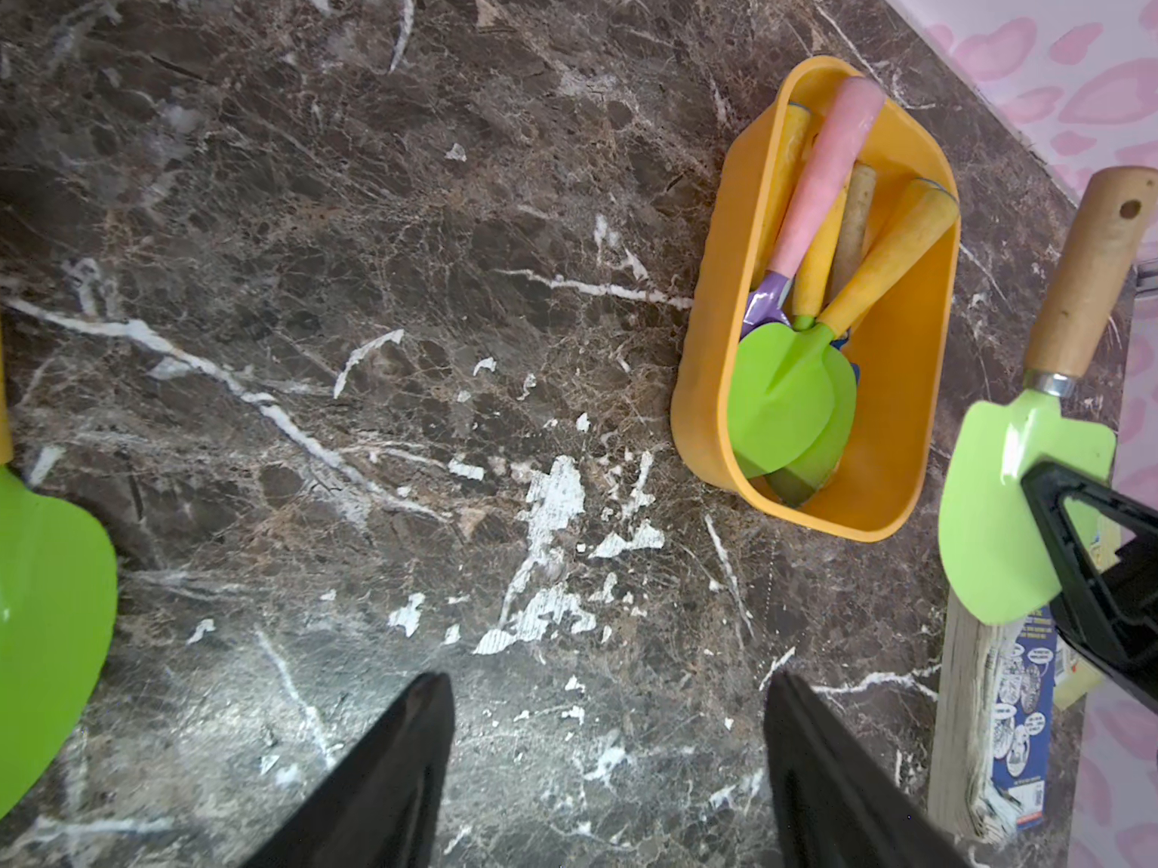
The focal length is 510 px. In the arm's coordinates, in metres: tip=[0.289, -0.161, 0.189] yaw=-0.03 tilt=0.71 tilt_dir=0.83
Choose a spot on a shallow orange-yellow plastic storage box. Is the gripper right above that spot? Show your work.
Shallow orange-yellow plastic storage box: at (863, 504)
Spot straight below the gripper: (432, 539)
Offset right in the image ≈ 0.252 m
Offset up in the image ≈ 0.007 m
Image right, in the arm's axes = (cos(yaw), sin(yaw)) = (cos(-0.03), sin(-0.03)) = (1.000, -0.030)
Image up, in the arm's axes = (-sin(yaw), cos(yaw)) = (0.030, 1.000)
Move = offset right × image right + offset up × image up = 0.252 × (1.000, -0.030) + 0.007 × (0.030, 1.000) = (0.252, -0.001) m
Target = tip + move = (0.289, -0.161) + (0.252, -0.001) = (0.541, -0.162) m
Distance to move = √(0.252² + (-0.001)²) = 0.252 m
Lined up (within 0.02 m)? 0.252 ≥ 0.02, so no
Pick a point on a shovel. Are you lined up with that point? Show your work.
Shovel: at (994, 555)
Spot straight below the gripper: (432, 539)
Offset right in the image ≈ 0.224 m
Offset up in the image ≈ -0.005 m
Image right, in the arm's axes = (cos(yaw), sin(yaw)) = (cos(-0.03), sin(-0.03)) = (1.000, -0.030)
Image up, in the arm's axes = (-sin(yaw), cos(yaw)) = (0.030, 1.000)
Move = offset right × image right + offset up × image up = 0.224 × (1.000, -0.030) + (-0.005) × (0.030, 1.000) = (0.224, -0.012) m
Target = tip + move = (0.289, -0.161) + (0.224, -0.012) = (0.513, -0.173) m
Distance to move = √(0.224² + (-0.012)²) = 0.224 m
Lined up (within 0.02 m)? 0.224 ≥ 0.02, so no
